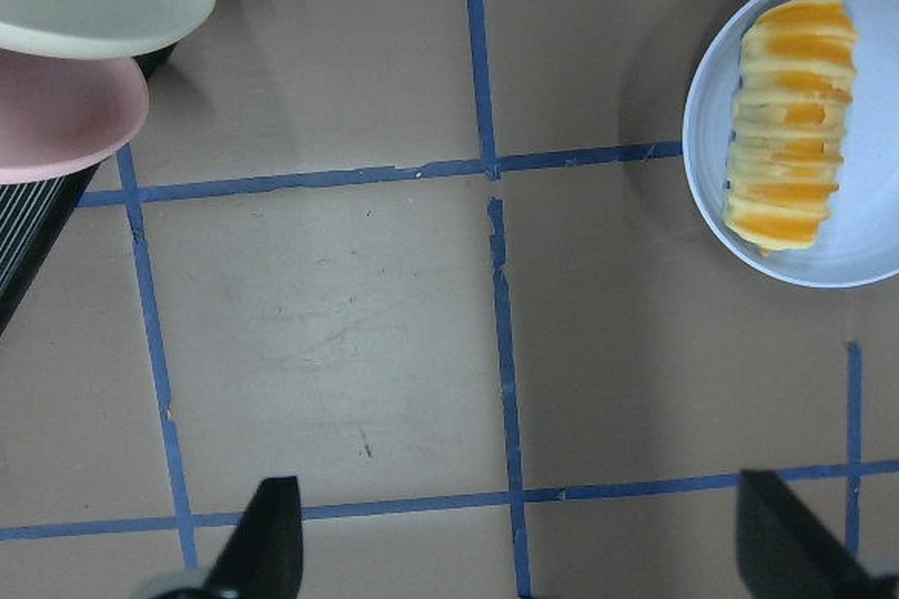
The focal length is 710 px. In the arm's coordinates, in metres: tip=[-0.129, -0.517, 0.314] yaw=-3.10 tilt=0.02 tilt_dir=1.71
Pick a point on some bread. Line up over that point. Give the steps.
Bread: at (793, 97)
Going straight down, the gripper lands at: (478, 255)
Gap right in the image ≈ 0.185 m
Gap up in the image ≈ 0.098 m
Image right, in the arm's axes = (cos(yaw), sin(yaw)) = (cos(-3.10), sin(-3.10)) = (-0.999, -0.042)
Image up, in the arm's axes = (-sin(yaw), cos(yaw)) = (0.042, -0.999)
Move = gap right × image right + gap up × image up = 0.185 × (-0.999, -0.042) + 0.098 × (0.042, -0.999) = (-0.181, -0.106) m
Target = tip + move = (-0.129, -0.517) + (-0.181, -0.106) = (-0.310, -0.623) m
Length of the move = √((-0.181)² + (-0.106)²) = 0.210 m
Lined up before the move (within 0.02 m)? 0.210 ≥ 0.02, so no
